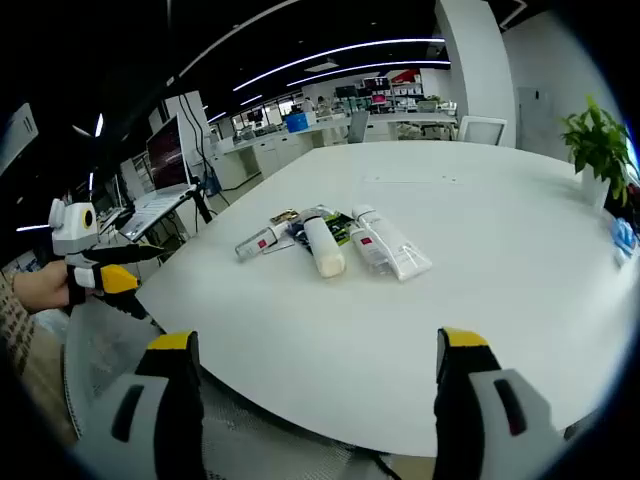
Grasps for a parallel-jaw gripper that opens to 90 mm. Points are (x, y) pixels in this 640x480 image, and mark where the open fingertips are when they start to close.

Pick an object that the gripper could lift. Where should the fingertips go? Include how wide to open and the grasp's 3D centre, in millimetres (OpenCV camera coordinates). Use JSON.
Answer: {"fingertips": [[306, 254], [339, 243]], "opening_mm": 60, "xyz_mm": [10, 15, 351]}

